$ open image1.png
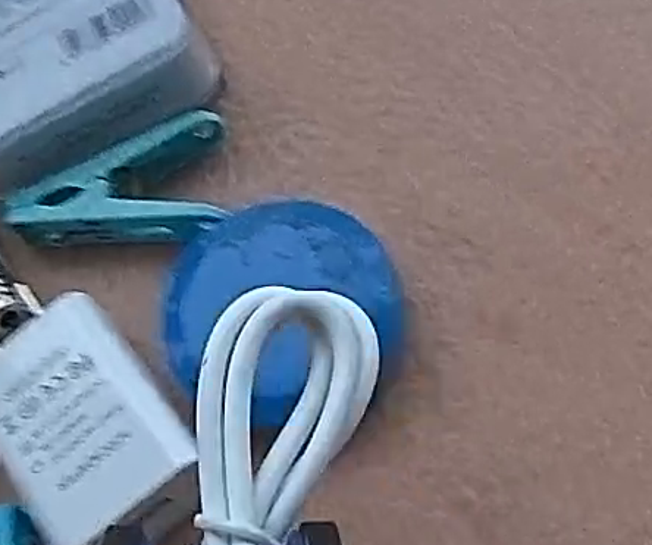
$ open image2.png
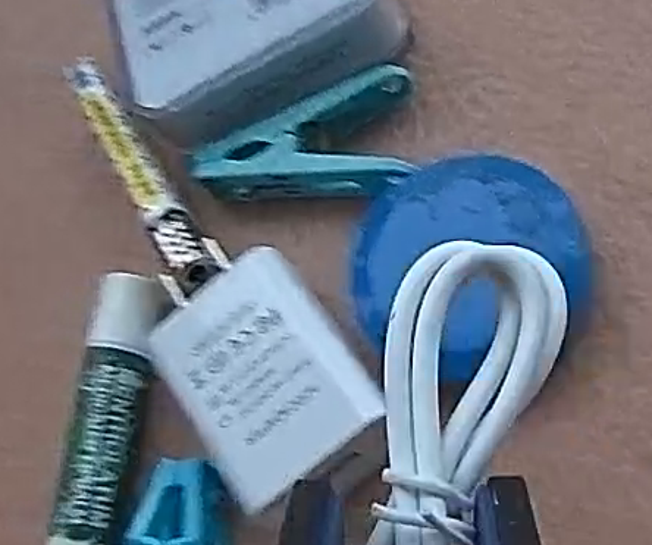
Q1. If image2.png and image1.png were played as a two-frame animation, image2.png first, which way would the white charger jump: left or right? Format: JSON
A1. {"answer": "left"}

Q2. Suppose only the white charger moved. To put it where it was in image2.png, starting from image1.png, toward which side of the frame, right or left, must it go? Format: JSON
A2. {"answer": "right"}

